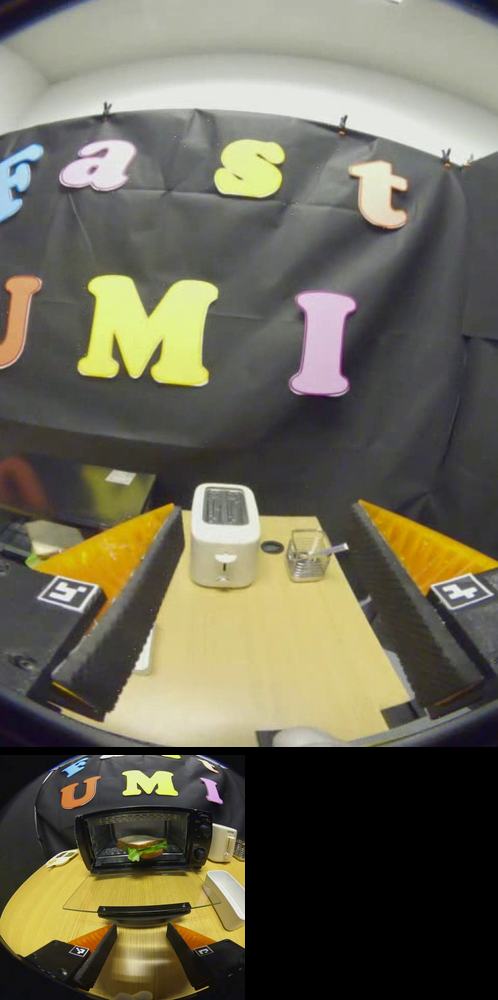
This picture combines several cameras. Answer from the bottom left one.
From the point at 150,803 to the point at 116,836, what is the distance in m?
0.317

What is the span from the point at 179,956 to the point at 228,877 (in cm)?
20.7

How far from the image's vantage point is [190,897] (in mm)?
179

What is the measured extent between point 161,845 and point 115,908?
0.188 m

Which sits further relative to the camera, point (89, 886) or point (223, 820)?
point (223, 820)

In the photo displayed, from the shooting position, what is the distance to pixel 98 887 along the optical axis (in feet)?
0.858

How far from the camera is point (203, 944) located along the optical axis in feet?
0.204

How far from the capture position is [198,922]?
13.1cm

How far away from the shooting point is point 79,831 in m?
0.227

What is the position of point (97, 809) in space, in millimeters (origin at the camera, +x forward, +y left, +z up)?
(509, 168, 442)

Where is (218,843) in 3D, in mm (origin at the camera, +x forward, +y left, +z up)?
(224, -293, 126)

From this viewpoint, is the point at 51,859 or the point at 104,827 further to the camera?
the point at 51,859

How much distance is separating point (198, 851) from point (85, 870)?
0.341 meters

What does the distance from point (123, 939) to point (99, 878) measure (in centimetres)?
19.0

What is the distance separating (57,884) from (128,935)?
28.5 cm

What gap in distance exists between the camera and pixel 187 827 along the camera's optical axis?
0.191 metres

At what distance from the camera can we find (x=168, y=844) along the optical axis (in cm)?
31.4

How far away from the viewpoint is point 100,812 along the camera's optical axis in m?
0.196

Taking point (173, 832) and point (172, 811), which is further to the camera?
point (173, 832)

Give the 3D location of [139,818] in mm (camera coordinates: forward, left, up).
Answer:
(256, -39, 184)

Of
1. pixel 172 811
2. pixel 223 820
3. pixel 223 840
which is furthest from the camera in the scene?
pixel 223 820

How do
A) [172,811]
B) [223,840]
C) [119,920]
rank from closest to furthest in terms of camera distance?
1. [119,920]
2. [172,811]
3. [223,840]

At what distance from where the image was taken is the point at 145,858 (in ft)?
0.839
